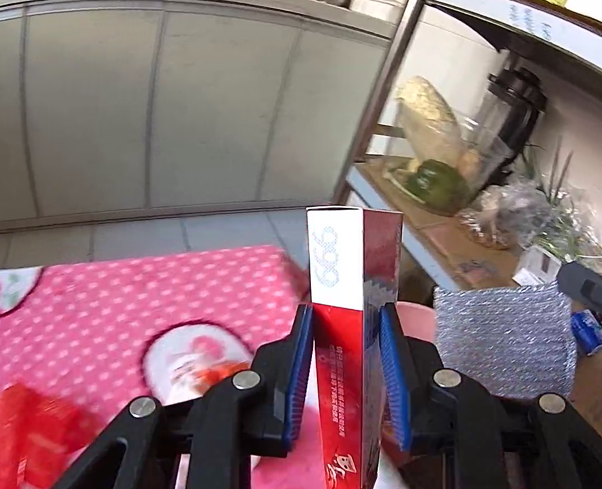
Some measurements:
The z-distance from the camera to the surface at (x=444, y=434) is 2.5 inches.
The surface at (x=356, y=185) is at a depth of 26.1 inches.
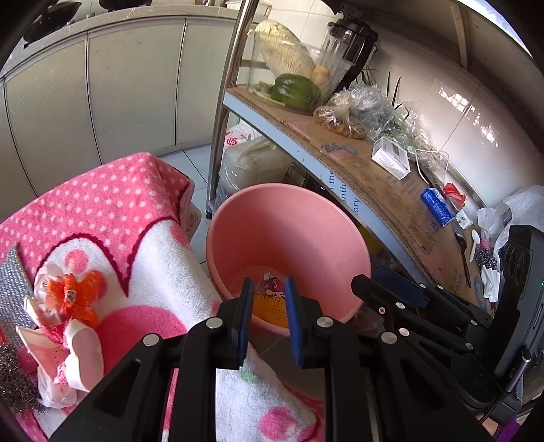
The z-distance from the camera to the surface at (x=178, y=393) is 1.7 inches.
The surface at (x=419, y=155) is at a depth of 15.7 inches.
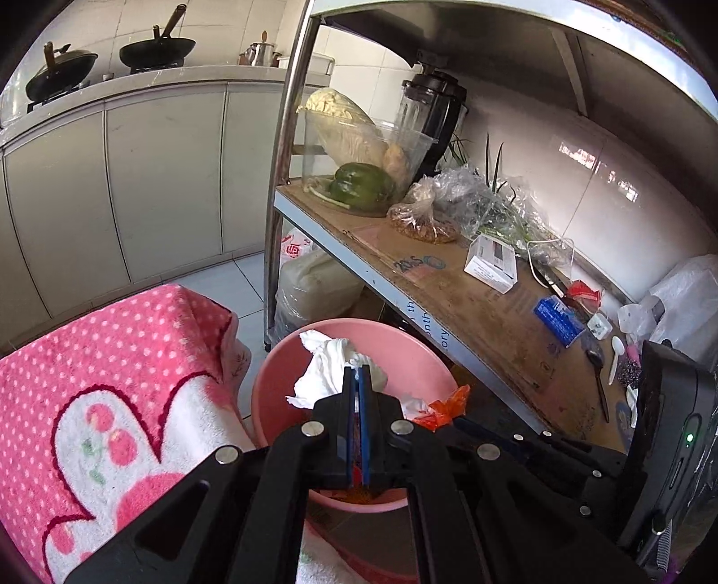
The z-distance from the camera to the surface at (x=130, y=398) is 6.6 inches.
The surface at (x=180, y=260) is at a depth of 34.8 inches.
